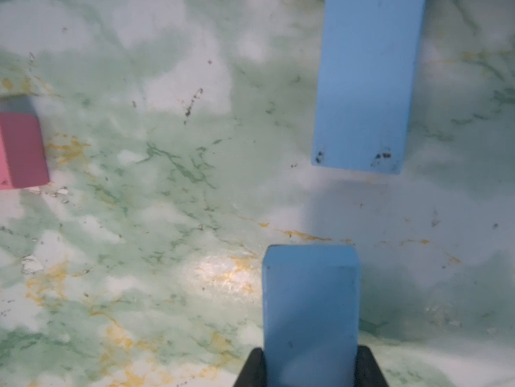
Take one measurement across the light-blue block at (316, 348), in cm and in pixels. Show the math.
Actual span ≈ 2.6 cm
Edges: (264, 348), (356, 348)
Span in the image = 356 − 264 = 92 px
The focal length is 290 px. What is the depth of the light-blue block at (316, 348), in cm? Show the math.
Distance from the camera = focal length × actual span ÷ span in the image = 290 × 2.6 ÷ 92 = 8.2 cm
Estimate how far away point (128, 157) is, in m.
0.123
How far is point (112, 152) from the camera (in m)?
0.124
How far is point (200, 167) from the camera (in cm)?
11.9
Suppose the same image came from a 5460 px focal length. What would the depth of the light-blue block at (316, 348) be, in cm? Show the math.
Distance from the camera = focal length × actual span ÷ span in the image = 5460 × 2.6 ÷ 92 = 154.3 cm
